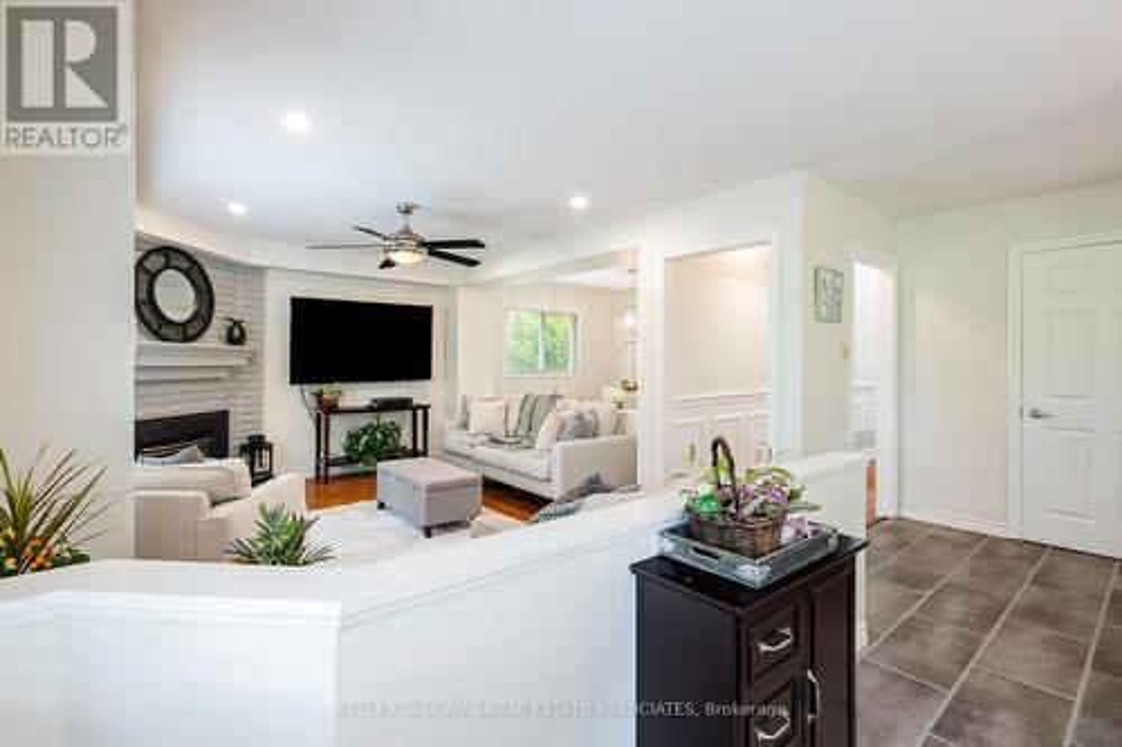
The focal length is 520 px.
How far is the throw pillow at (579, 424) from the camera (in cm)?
463.7
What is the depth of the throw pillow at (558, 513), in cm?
204.5
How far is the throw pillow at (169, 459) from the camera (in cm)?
267.8
